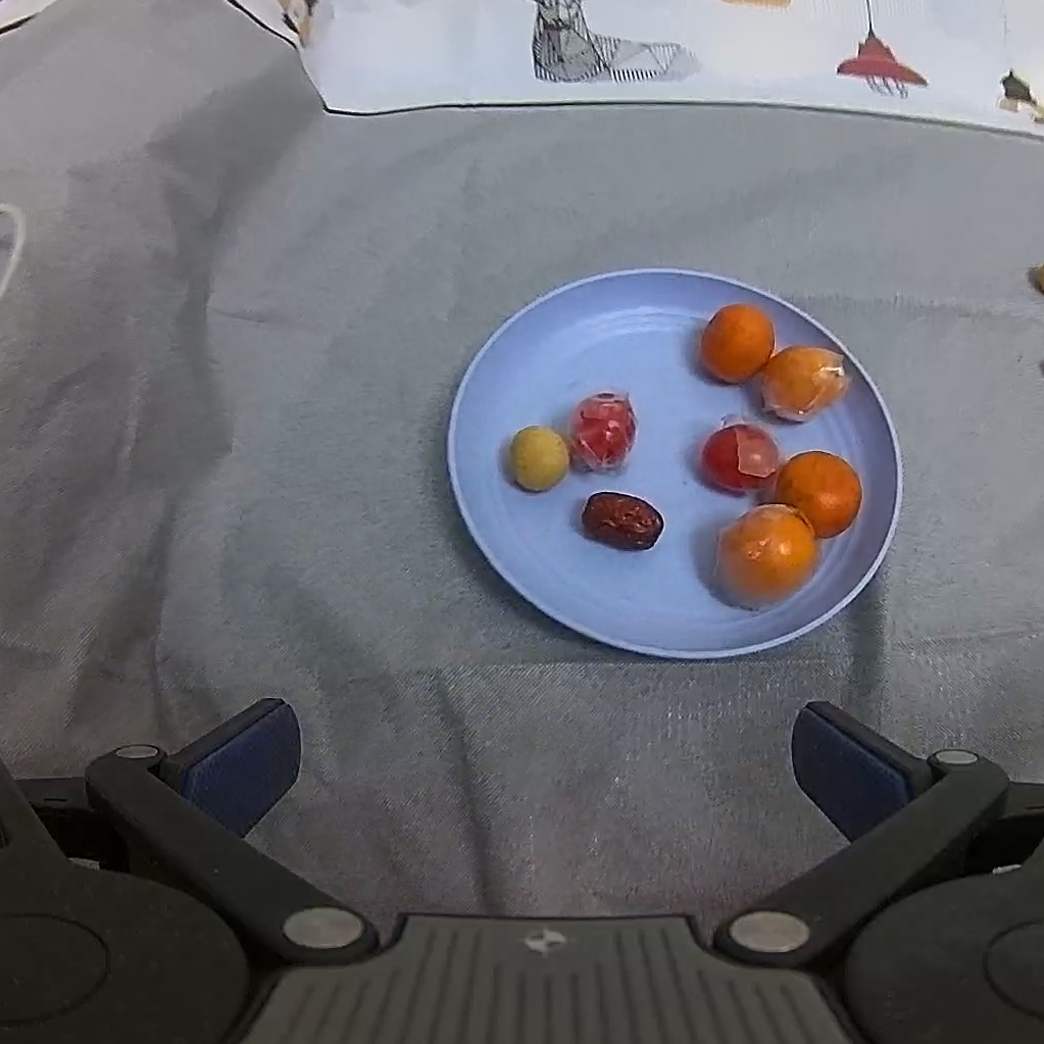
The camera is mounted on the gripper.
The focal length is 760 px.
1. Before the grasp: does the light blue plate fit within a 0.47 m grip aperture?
Yes.
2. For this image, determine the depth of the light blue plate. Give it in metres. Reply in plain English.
The estimated depth of the light blue plate from the camera is 0.360 m.
